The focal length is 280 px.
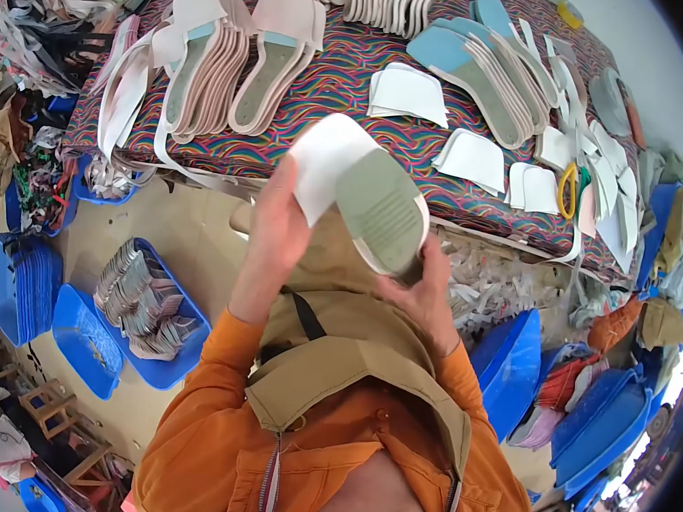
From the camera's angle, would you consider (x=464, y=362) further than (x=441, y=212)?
No

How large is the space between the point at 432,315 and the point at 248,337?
0.772 feet

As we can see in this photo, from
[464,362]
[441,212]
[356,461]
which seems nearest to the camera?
[356,461]

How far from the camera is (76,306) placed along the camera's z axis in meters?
1.094

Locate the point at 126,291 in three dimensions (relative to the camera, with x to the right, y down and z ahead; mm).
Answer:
(-872, 154, 886)

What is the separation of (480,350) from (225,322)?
0.984 m

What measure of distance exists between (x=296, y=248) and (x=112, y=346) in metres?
1.596

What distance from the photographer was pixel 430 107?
370mm

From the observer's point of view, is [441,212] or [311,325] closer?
[311,325]

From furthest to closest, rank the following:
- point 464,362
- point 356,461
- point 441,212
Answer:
point 441,212, point 464,362, point 356,461

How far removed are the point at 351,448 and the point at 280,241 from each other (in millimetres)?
208

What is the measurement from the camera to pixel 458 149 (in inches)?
14.75

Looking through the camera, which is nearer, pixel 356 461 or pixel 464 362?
pixel 356 461

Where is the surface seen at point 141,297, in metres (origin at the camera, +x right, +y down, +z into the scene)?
(-0.763, 0.167, 0.862)

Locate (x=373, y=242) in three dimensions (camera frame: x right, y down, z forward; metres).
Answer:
(0.031, -0.013, 0.270)

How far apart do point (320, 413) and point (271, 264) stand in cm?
16.0

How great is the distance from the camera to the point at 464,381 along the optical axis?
36.0 cm

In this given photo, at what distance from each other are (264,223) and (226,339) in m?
0.171

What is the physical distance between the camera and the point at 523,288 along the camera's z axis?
3.696 ft

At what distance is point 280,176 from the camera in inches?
10.24

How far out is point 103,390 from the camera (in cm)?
113.2

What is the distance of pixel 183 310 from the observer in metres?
1.046

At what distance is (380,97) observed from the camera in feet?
1.202
